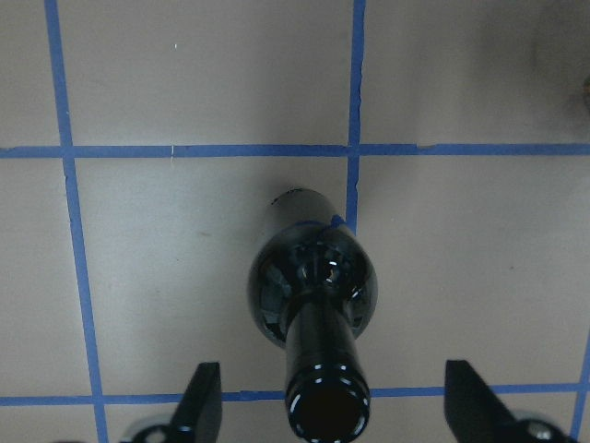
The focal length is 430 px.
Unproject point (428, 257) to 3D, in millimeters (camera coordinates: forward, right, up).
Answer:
(390, 118, -34)

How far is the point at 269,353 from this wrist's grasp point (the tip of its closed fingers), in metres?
0.26

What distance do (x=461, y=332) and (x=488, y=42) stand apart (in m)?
0.26

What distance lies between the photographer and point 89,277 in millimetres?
383

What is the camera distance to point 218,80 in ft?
1.14

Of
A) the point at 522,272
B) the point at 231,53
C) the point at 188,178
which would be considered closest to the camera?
the point at 231,53

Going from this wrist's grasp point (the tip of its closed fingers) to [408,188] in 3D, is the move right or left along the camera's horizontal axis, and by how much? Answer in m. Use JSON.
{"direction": "right", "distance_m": 0.084}

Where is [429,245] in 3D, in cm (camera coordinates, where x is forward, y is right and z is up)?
(38.7, 11.8, -2.3)

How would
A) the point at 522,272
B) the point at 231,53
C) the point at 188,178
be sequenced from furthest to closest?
the point at 522,272 > the point at 188,178 > the point at 231,53

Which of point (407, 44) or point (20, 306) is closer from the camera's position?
point (407, 44)

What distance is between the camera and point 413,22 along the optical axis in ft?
1.12

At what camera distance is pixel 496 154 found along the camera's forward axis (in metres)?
0.37

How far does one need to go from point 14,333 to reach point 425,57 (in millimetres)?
441

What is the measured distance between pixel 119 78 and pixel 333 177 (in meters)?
0.19

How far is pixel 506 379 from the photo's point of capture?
0.42 metres

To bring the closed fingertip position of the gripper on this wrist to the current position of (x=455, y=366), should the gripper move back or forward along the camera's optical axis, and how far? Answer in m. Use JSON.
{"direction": "back", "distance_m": 0.019}

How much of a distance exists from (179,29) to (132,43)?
3.9 centimetres

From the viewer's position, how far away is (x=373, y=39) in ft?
1.13

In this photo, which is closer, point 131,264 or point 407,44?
point 407,44

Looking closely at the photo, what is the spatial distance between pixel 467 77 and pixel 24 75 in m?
0.36

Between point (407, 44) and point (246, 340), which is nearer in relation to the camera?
point (407, 44)

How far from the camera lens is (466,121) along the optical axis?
0.36m

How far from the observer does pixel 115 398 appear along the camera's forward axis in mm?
415

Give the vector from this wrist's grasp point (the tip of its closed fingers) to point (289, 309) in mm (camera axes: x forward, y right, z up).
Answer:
(44, -16, 16)

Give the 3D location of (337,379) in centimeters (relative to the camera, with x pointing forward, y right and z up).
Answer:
(14.0, 1.3, -5.2)

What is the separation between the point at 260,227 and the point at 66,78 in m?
0.20

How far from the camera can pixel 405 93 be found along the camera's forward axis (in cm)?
35.4
